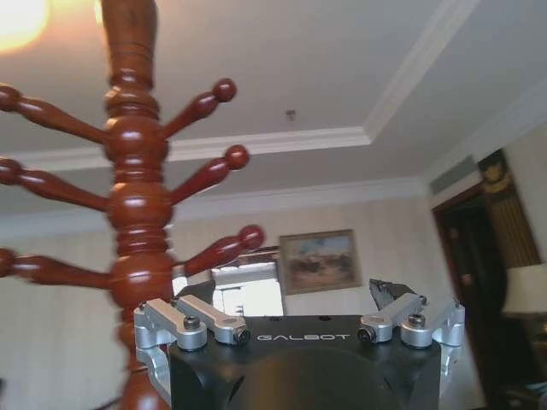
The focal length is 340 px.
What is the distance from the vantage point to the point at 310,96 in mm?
2302

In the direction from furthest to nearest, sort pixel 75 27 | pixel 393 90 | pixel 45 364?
pixel 45 364, pixel 393 90, pixel 75 27

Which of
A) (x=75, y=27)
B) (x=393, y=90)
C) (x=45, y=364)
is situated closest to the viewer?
(x=75, y=27)

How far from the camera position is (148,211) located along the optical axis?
0.394 metres

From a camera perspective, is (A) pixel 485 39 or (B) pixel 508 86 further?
(B) pixel 508 86

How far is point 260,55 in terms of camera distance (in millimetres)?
1873

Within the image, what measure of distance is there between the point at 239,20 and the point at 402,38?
3.080 feet

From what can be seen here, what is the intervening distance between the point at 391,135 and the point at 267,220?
1.521 metres

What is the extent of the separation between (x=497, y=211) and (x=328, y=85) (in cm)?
183.8

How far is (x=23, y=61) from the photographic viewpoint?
1.691 m

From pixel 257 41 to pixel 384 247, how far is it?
2.604 meters

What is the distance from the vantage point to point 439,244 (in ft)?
12.158

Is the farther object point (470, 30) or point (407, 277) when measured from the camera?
point (407, 277)

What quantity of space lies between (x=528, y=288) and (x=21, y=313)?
164.85 inches

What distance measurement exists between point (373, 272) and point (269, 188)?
4.617ft

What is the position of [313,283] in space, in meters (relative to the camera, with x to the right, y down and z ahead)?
(0.387, 0.762, 3.448)

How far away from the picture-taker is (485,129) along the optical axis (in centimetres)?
283.9

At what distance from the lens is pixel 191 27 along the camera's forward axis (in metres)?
1.630

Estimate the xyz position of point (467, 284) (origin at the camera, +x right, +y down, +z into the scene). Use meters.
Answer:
(1.983, 0.777, 3.446)

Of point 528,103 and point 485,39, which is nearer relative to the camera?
point 485,39

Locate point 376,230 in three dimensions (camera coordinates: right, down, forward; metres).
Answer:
(1.108, 0.235, 3.691)

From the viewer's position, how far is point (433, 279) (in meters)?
3.580

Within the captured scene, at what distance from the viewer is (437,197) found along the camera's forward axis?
12.015 ft
